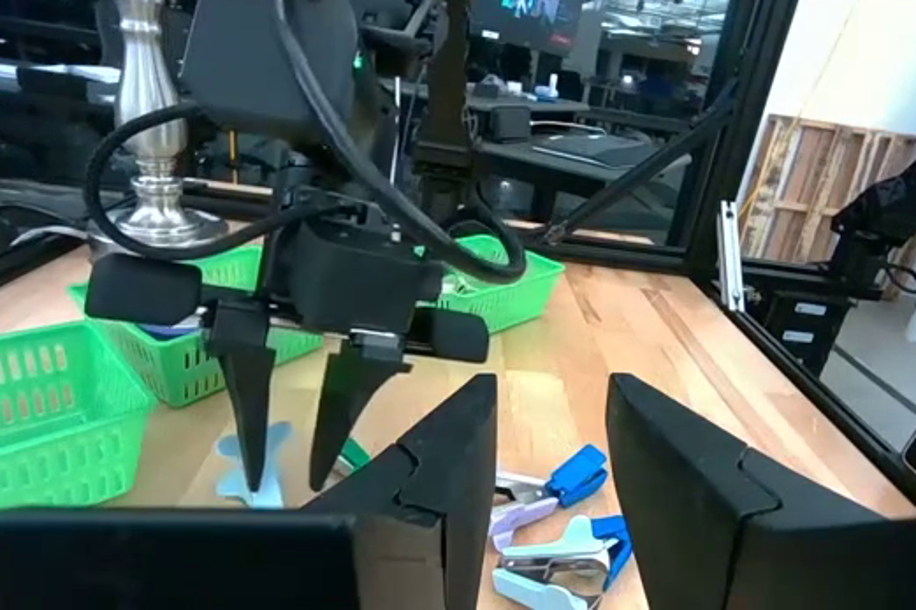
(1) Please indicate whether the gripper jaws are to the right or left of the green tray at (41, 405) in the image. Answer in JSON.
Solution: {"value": "right"}
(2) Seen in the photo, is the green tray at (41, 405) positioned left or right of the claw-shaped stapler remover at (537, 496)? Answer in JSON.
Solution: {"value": "left"}
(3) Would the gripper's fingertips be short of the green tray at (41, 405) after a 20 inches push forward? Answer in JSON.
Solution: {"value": false}
